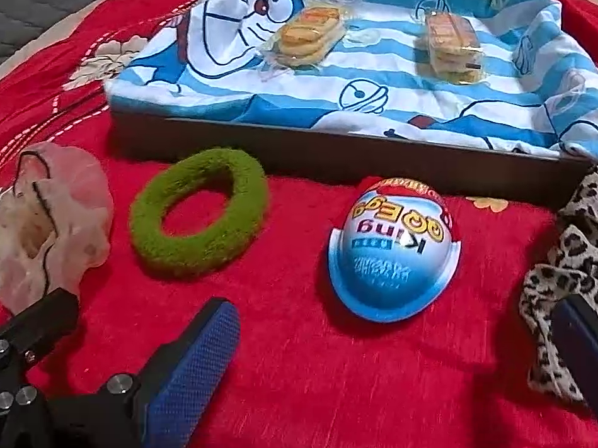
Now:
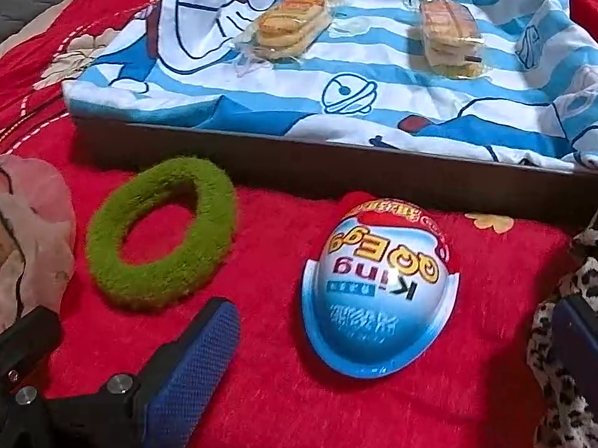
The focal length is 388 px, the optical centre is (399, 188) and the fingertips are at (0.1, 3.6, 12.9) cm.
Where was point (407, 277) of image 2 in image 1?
[417, 235]
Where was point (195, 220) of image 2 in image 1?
[232, 199]
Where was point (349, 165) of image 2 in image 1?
[366, 155]
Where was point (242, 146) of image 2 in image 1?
[273, 138]
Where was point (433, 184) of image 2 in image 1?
[438, 172]
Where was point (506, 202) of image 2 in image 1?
[501, 187]
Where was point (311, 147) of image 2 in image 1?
[334, 138]
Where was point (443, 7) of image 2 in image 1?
[447, 20]
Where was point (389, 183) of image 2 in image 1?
[401, 170]
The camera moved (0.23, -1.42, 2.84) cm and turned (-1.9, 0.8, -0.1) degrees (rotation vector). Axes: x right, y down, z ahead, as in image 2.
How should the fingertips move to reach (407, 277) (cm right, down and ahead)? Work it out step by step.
In image 1: (417, 235)
Lens distortion: small
Without the rotation = (417, 235) rotated by (1.9, -0.8, 0.1) degrees = (411, 222)
Parallax in y = 222 − 277 = -55 px
Pixels from centre = 222 − 188 = 34 px
Depth = (focal length × move down − pixels from centre × move ahead) / parallax = (388 × (-1.42) − 34 × 2.84) / (-55) = (-550.96 − 96.56) / (-55) = -647.52 / (-55) = 11.8 cm
Right of the camera = (x − centre x) × depth / focal length = (407 − 399) × 11.8 / 388 = 0.2 cm
Down from the camera = (y − centre y) × depth / focal length = (277 − 188) × 11.8 / 388 = 2.7 cm
Offset = (right, down, depth) − fingertips = (0.2, 2.7, 11.8) − (0.1, 3.6, 12.9) = (0.1, -0.9, -1.1) cm
Is that point where the fingertips would close? maybe
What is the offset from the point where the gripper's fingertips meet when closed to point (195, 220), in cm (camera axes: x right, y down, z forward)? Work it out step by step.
In image 1: (232, 199)
Lens distortion: too large to triangulate
Depth ≈ 14.5 cm
Right of the camera ≈ -8.5 cm
Down from the camera ≈ 1.3 cm
Offset = (right, down, depth) − fingertips = (-8.5, 1.3, 14.5) − (0.1, 3.6, 12.9) = (-8.6, -2.3, 1.6) cm
Is that point where the fingertips would close? no
